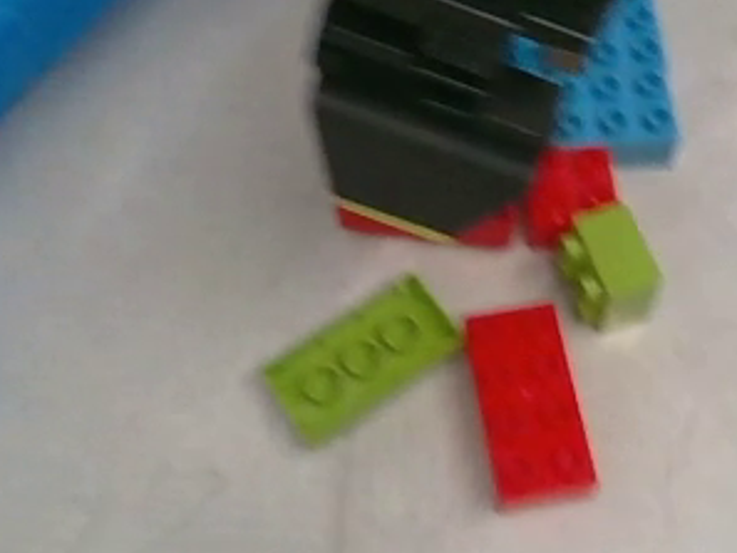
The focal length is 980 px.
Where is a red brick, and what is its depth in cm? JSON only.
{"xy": [529, 398], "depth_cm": 31.6}
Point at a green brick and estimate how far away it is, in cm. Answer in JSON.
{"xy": [361, 358], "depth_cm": 33.4}
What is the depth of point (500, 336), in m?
0.33
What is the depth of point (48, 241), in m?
0.37
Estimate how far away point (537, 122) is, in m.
0.24
